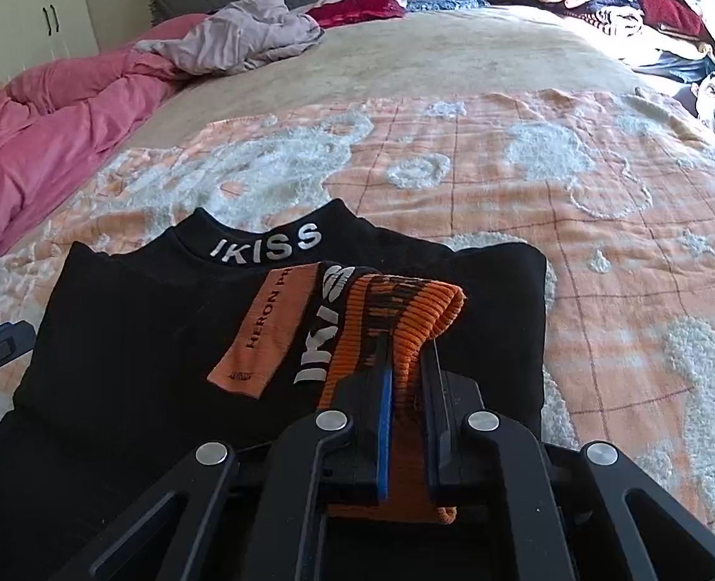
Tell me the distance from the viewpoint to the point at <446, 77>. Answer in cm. 55.8 cm
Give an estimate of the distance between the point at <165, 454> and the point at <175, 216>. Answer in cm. 26.9 cm
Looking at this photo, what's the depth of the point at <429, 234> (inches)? 11.0 in
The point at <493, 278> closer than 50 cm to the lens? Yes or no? yes
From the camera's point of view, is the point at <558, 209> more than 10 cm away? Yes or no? yes
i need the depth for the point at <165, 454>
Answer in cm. 17.4 cm
